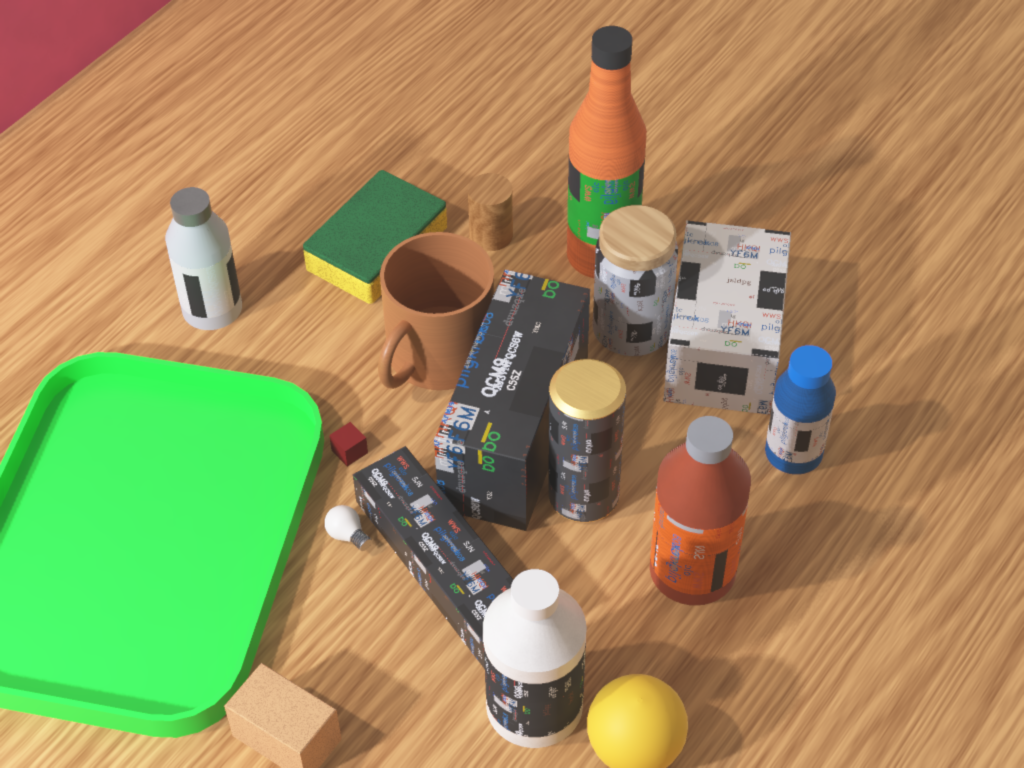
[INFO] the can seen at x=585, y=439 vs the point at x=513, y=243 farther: the point at x=513, y=243
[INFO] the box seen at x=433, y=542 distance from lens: 1.29 meters
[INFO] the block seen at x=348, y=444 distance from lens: 1.37 meters
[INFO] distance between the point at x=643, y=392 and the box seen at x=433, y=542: 0.23 meters
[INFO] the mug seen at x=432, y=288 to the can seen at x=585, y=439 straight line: 0.25 meters
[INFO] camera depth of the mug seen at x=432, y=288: 1.46 meters
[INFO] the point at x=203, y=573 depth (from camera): 1.32 meters
